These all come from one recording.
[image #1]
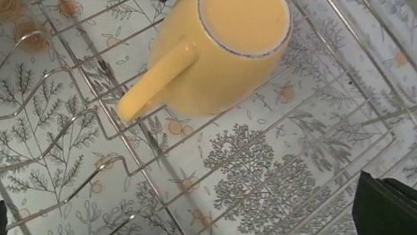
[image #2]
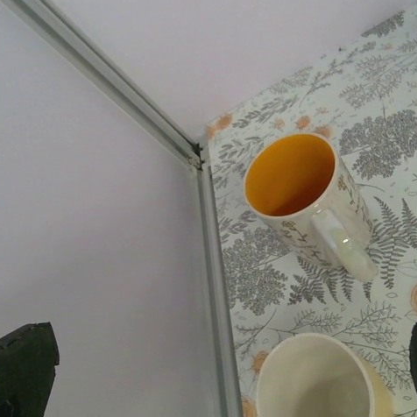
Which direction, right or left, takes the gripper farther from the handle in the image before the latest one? Right
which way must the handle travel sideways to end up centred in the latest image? Left
